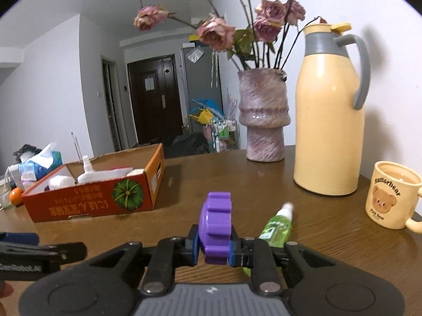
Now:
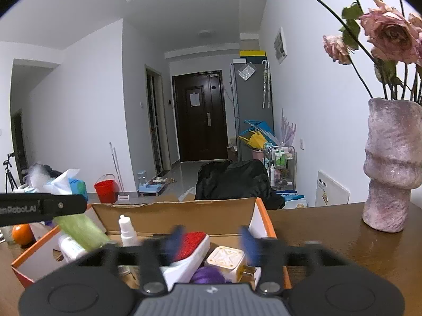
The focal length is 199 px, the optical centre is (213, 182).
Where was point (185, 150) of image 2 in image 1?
[143, 133]
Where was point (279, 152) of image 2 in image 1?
[221, 124]
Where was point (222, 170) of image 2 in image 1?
[169, 143]
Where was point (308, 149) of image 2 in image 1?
hidden
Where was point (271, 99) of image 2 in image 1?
[219, 78]
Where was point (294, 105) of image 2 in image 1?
[235, 83]
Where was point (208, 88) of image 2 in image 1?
[162, 72]
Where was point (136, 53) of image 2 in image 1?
[92, 45]
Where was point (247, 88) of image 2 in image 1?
[196, 70]
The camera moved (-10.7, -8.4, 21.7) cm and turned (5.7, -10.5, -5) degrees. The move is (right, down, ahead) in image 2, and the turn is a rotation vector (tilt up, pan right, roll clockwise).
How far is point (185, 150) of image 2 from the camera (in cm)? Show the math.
Same point in image 1: (143, 133)
Lens distortion: too large to triangulate
Depth ~ 460.1 cm
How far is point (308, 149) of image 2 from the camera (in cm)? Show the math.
Same point in image 1: hidden, so can't triangulate
Depth ~ 138.7 cm
